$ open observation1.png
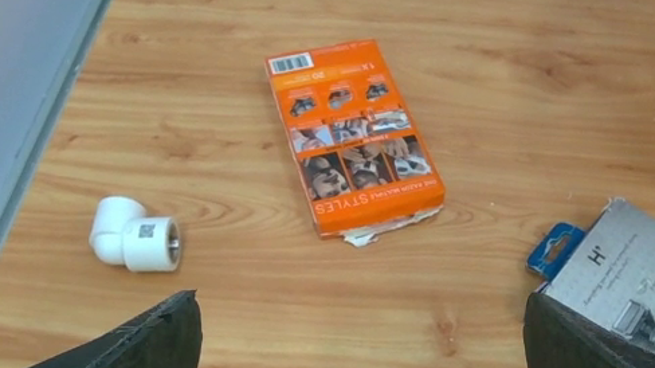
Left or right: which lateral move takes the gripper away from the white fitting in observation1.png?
right
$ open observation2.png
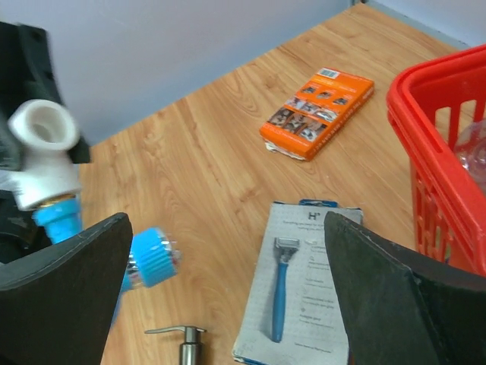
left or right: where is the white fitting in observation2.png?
left
